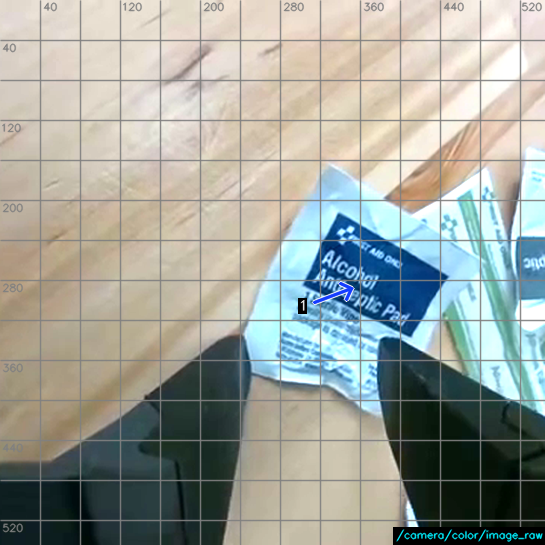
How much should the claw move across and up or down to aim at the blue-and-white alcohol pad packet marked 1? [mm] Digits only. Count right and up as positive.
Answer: (9, 12)
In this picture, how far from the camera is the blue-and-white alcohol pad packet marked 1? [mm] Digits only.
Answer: 119
